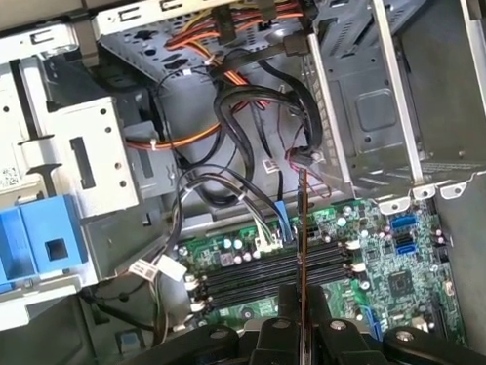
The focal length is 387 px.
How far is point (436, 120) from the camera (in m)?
0.32
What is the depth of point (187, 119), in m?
0.36
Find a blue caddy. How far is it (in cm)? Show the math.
Pixel: (23, 242)
Endpoints: (7, 209), (24, 279)
Span in the image = √((24 − 7)² + (279 − 209)²) = 72 px
Real span ≈ 3.9 cm
Depth = focal length × real span ÷ span in the image = 387 × 3.9 ÷ 72 = 21.0 cm
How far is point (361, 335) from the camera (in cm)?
11.2
